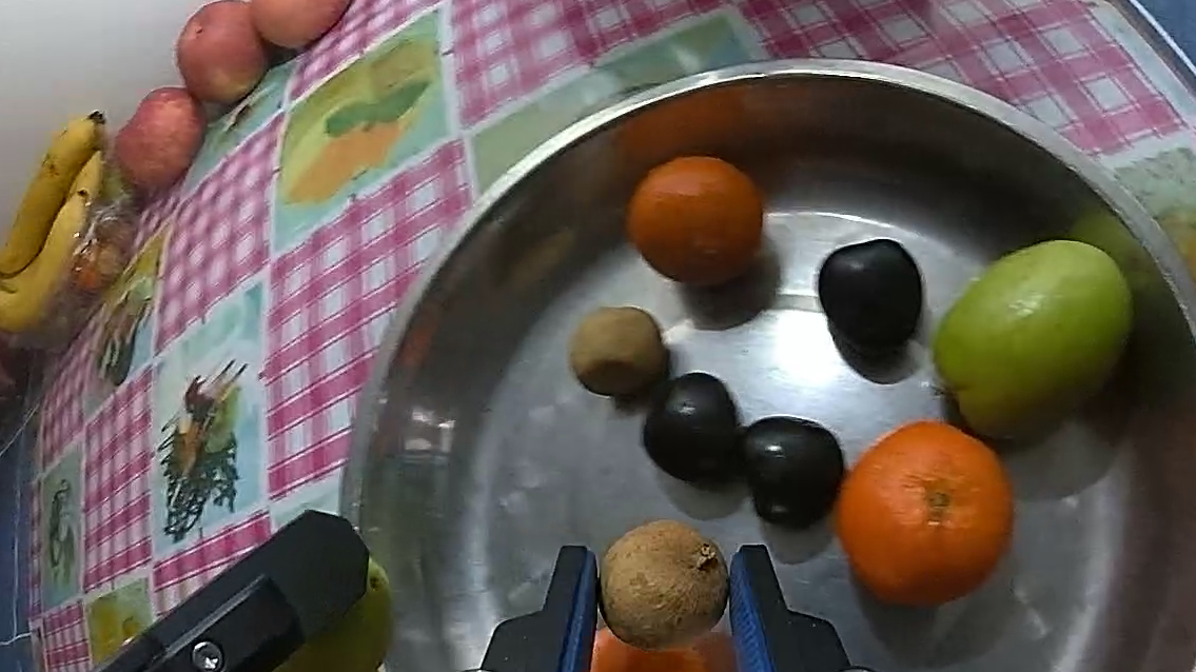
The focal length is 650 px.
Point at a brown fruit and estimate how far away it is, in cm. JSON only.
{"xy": [665, 585], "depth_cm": 11.6}
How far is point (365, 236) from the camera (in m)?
0.25
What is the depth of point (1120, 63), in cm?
15.6
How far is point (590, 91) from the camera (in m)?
0.23
